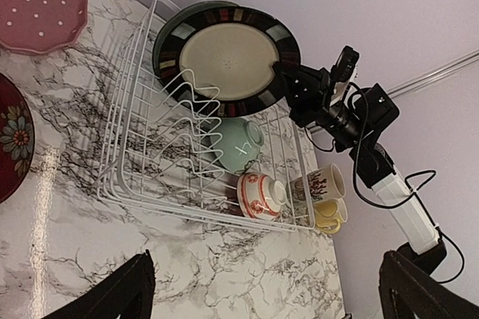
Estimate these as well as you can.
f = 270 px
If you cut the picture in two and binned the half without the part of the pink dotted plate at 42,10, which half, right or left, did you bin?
right
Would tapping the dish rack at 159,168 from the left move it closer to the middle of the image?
yes
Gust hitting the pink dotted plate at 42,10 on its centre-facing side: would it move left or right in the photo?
left
